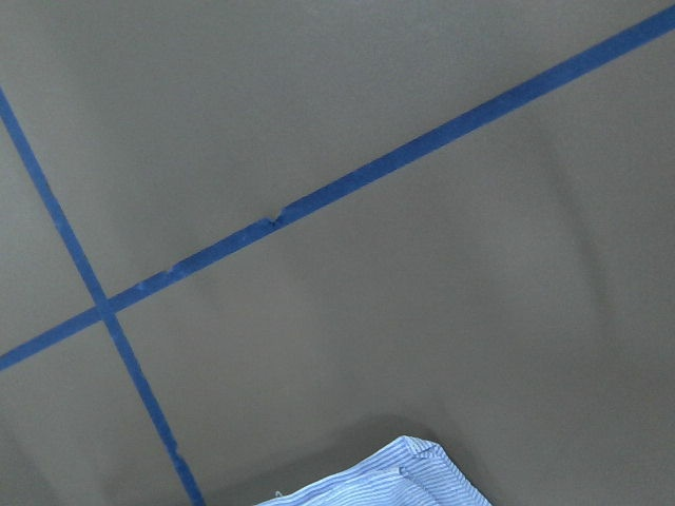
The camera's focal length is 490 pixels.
how far away is pixel (x=602, y=27) from the camera in this shot
I need it in cm. Format: JSON Answer: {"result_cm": 22.9}
What depth does the camera see pixel (x=570, y=131) at, in cm? Format: JSON Answer: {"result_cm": 23.7}
Hey, which is nearer the camera, pixel (x=544, y=200) or pixel (x=124, y=119)? Format: JSON Answer: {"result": "pixel (x=544, y=200)"}
Estimate depth: pixel (x=108, y=453). I need it in cm. Format: JSON Answer: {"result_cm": 32.2}
If I'm looking through this camera, how far away is pixel (x=386, y=376), in cm? Format: JSON Answer: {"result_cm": 27.2}
Along the viewing direction, how far away is pixel (x=483, y=390), in cm? Format: JSON Answer: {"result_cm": 26.1}
How far is pixel (x=483, y=390) to pixel (x=602, y=27), in cm? Format: JSON Answer: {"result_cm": 18.9}
